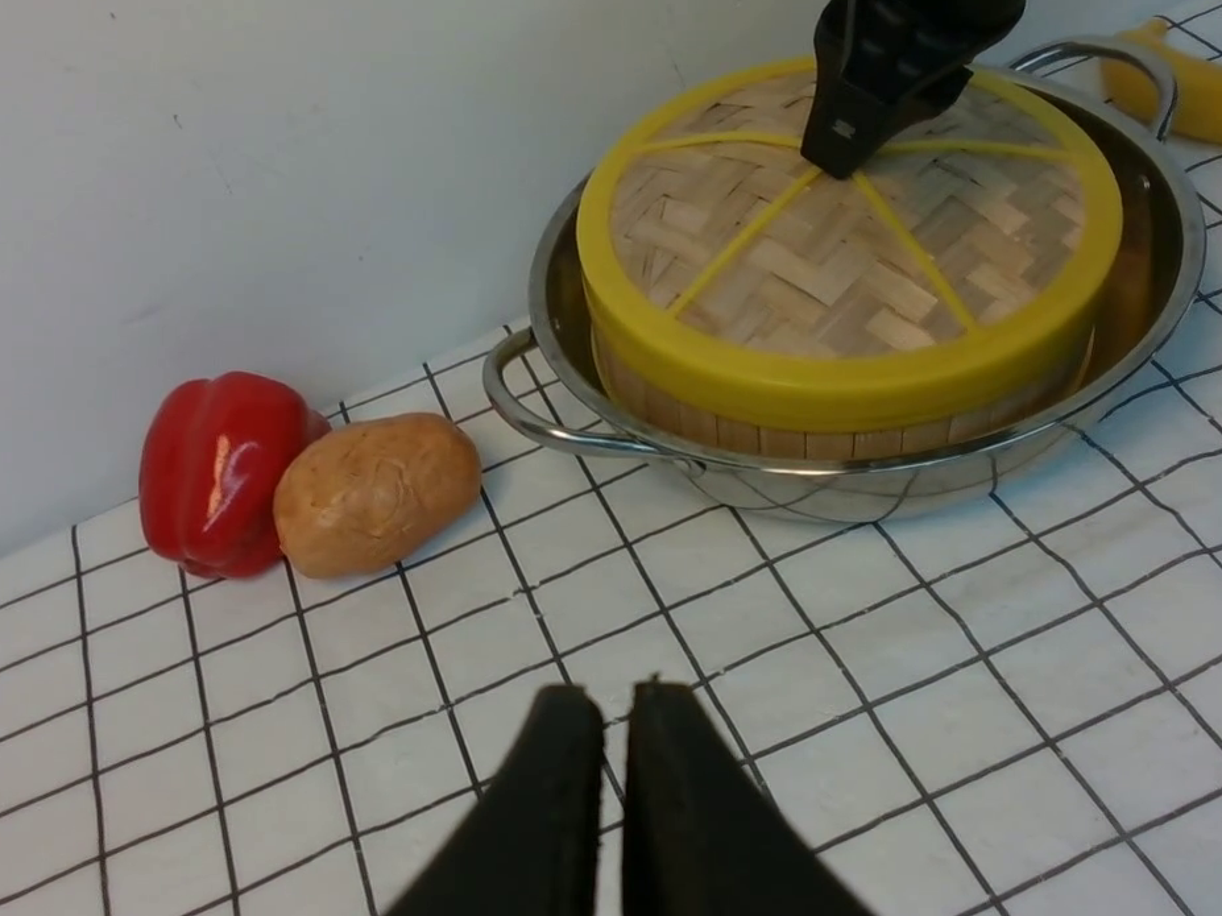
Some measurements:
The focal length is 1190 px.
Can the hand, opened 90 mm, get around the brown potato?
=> yes
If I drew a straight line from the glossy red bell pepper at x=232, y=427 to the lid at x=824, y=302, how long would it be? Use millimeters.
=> 250 mm
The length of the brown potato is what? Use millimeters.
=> 90 mm
